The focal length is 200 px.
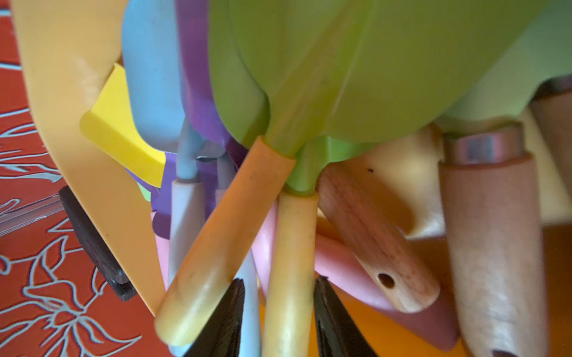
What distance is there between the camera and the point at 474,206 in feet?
0.203

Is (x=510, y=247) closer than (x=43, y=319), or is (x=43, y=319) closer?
(x=510, y=247)

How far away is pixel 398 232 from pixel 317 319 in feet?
0.163

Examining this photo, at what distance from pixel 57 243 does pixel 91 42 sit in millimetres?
642

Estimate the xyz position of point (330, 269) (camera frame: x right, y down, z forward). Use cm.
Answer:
(2.8, 4.9, 11.1)

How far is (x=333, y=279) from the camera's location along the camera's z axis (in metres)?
0.112

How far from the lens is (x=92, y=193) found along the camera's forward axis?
0.207 m

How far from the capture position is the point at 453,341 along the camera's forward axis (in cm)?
8.5

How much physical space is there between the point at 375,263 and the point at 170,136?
0.432 feet

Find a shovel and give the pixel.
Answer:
(292, 241)

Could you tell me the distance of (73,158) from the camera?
19.7 centimetres

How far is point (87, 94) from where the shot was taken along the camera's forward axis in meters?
0.157

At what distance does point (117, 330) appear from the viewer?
0.529 m

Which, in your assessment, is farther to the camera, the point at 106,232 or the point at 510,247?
the point at 106,232

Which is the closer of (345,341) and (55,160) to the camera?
(345,341)

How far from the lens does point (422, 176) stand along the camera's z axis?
0.088 metres

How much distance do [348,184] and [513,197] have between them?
48 mm

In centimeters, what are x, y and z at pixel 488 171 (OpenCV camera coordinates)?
(6.0, -0.1, 5.7)
